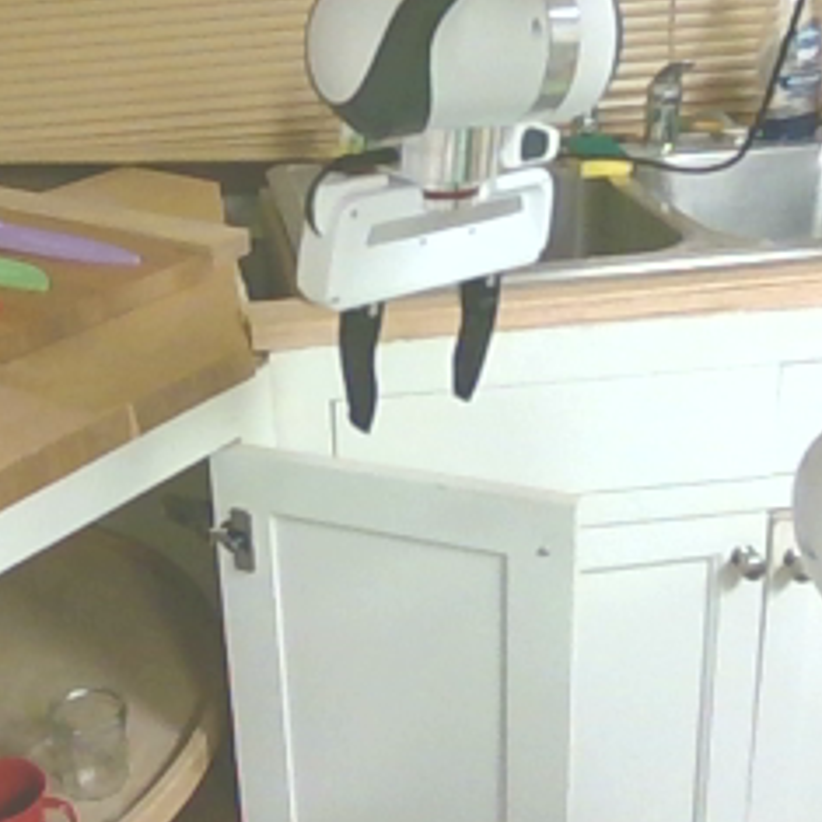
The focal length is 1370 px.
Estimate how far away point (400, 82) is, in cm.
71.9
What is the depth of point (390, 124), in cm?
74.1
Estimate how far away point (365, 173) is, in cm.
87.2
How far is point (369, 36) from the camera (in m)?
0.72
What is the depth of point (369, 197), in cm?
86.2
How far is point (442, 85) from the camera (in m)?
0.73
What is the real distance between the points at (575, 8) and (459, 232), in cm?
20.0
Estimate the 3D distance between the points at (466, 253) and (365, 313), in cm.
8.5
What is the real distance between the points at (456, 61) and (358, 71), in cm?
5.2
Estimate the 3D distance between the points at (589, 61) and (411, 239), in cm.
18.0
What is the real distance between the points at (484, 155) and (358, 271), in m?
0.11
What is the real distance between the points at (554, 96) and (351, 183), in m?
0.15
